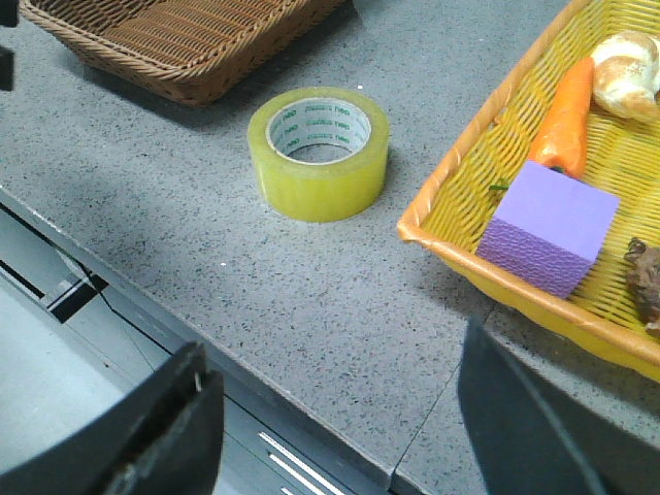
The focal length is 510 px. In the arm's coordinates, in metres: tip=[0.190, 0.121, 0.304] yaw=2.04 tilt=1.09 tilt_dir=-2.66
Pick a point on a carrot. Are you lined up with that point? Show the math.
Carrot: pixel (562, 124)
Going straight down, the gripper lands: below the picture
Offset right in the picture ≈ 0.172 m
Offset up in the picture ≈ 0.267 m
Picture right, in the arm's axes = (cos(yaw), sin(yaw)) = (cos(2.04), sin(2.04)) = (-0.452, 0.892)
Picture up, in the arm's axes = (-sin(yaw), cos(yaw)) = (-0.892, -0.452)
Move = offset right × picture right + offset up × picture up = 0.172 × (-0.452, 0.892) + 0.267 × (-0.892, -0.452) = (-0.316, 0.033) m
New position = tip + move = (0.190, 0.121) + (-0.316, 0.033) = (-0.126, 0.154) m
Length of the move = √((-0.316)² + 0.033²) = 0.318 m
Lined up (within 0.02 m)? 0.318 ≥ 0.02, so no
